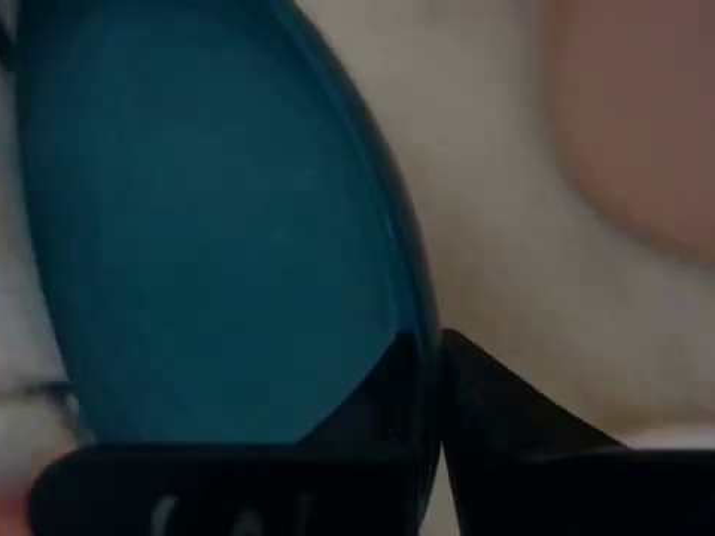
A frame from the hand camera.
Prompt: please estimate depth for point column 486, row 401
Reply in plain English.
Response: The depth of point column 486, row 401 is 7.0 centimeters.

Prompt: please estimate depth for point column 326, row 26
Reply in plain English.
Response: The depth of point column 326, row 26 is 26.6 centimeters.

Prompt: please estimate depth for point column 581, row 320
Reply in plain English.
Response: The depth of point column 581, row 320 is 20.3 centimeters.

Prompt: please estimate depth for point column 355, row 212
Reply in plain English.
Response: The depth of point column 355, row 212 is 12.4 centimeters.

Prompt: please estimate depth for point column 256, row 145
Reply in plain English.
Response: The depth of point column 256, row 145 is 14.0 centimeters.

